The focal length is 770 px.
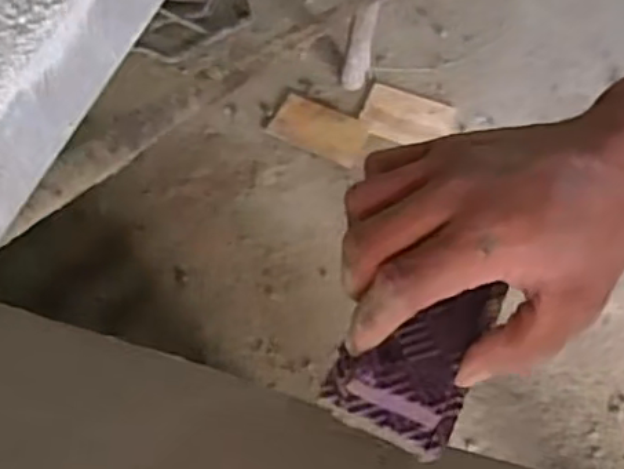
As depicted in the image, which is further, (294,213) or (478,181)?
(294,213)

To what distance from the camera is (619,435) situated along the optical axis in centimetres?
112.0

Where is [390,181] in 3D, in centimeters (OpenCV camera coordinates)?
(3.5, -2.4, 34.4)

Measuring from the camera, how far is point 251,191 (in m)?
1.265

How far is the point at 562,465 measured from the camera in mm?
1086

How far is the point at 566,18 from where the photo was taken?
60.47 inches

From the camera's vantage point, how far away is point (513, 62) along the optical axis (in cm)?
146.0

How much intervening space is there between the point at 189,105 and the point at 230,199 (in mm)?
751

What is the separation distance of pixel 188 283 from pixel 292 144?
0.314m

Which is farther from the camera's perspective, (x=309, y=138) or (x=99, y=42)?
(x=309, y=138)

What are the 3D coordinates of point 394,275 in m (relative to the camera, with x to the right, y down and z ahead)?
(0.034, 0.017, 0.316)

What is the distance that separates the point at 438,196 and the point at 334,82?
3.656 ft

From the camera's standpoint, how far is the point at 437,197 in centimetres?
32.3

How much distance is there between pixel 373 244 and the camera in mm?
327

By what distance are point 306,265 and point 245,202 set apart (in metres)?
0.148

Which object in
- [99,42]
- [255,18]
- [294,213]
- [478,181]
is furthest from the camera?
[255,18]

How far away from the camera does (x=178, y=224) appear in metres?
1.222

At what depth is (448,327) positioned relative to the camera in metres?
0.351

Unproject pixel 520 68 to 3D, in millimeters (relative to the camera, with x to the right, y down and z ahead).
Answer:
(386, -309, 1455)

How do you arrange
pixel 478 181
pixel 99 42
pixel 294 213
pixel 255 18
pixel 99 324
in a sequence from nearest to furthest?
pixel 99 42 < pixel 478 181 < pixel 99 324 < pixel 294 213 < pixel 255 18

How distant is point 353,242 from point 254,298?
849 mm

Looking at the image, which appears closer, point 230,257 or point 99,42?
point 99,42

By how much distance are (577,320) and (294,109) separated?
1056 mm
